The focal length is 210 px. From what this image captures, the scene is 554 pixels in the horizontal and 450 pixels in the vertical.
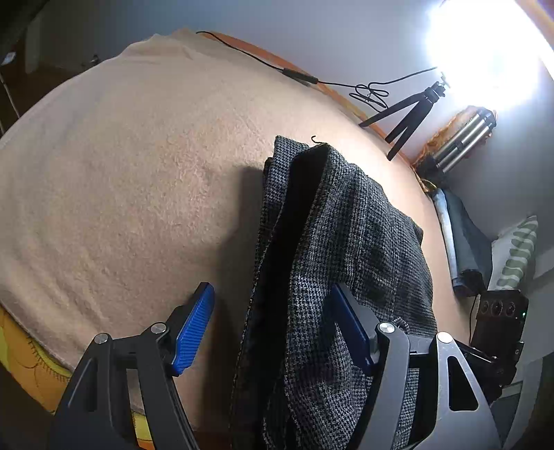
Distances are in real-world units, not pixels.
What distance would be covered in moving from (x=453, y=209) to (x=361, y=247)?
461 millimetres

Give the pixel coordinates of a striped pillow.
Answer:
(516, 252)

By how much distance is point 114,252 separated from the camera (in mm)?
94

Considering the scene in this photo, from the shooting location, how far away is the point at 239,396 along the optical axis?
83 millimetres

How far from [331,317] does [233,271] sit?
6.3 cm

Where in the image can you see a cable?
(305, 78)

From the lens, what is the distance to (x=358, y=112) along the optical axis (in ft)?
1.193

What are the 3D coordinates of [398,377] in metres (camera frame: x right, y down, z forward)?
(0.038, 0.045, 0.046)

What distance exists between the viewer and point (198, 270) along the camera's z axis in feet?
0.380

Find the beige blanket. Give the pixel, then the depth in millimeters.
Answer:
(139, 173), 119 millimeters

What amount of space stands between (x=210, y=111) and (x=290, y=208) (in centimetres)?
13.2

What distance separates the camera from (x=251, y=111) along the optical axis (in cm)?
20.3

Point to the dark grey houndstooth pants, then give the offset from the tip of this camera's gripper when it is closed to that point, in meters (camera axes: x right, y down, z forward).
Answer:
[350, 249], offset (0.044, -0.023, -0.013)

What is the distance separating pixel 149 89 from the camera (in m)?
0.150

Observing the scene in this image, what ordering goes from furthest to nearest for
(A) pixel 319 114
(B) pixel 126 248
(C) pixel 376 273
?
(A) pixel 319 114, (C) pixel 376 273, (B) pixel 126 248

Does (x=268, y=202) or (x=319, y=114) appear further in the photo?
(x=319, y=114)

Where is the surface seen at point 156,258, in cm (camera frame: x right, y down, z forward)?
(-6.6, 1.6, 10.6)

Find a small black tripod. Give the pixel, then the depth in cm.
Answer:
(412, 110), 28.9 cm

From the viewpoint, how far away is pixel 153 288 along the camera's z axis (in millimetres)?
99

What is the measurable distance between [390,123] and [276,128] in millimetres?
331

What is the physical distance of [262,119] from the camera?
205mm

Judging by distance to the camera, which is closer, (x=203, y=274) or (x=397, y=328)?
(x=397, y=328)
